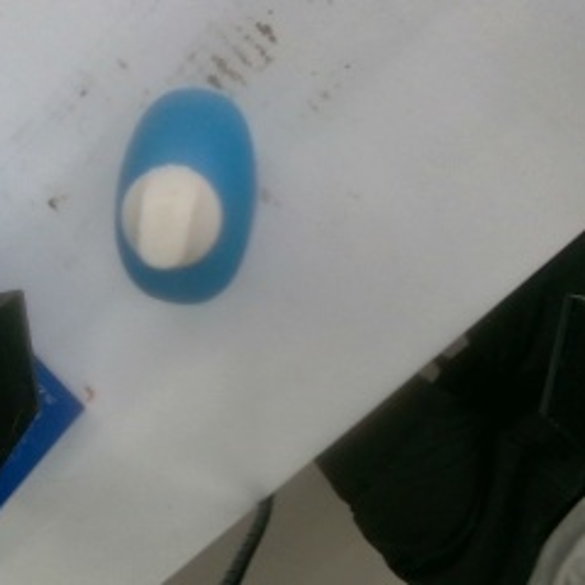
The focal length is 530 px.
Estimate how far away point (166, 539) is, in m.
0.399
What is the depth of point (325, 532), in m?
1.202
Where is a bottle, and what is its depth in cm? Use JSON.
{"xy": [186, 196], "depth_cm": 16.9}
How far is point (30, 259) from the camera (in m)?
0.366
